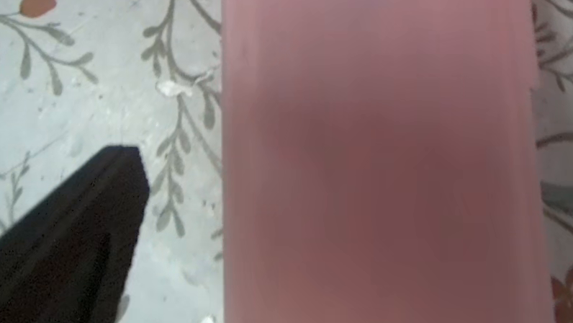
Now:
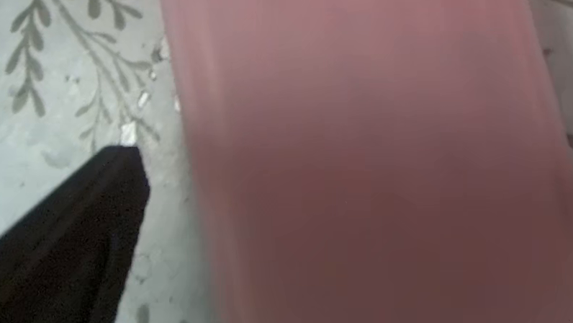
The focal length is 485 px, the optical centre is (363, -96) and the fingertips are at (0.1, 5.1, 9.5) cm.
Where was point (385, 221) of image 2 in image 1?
out of view
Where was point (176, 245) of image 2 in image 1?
out of view
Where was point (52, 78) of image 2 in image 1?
[191, 202]
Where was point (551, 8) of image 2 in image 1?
out of view
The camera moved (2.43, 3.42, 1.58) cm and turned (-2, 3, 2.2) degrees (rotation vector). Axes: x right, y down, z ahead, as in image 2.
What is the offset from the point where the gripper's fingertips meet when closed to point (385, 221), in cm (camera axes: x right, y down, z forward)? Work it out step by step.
Match in image 1: out of view, so can't triangulate
Depth ≈ 10.9 cm
Right of the camera ≈ 0.5 cm
Down from the camera ≈ 6.6 cm
From the fingertips = (right, down, depth) - fingertips = (0.5, 6.6, 10.9) - (0.1, 5.1, 9.5) = (0.4, 1.5, 1.4) cm
Between the fingers? no
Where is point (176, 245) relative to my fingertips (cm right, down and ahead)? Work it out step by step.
Match in image 1: out of view, so can't triangulate
Depth ≈ 11.2 cm
Right of the camera ≈ -4.4 cm
Down from the camera ≈ 7.4 cm
From the fingertips = (right, down, depth) - fingertips = (-4.4, 7.4, 11.2) - (0.1, 5.1, 9.5) = (-4.5, 2.3, 1.7) cm
Between the fingers? no
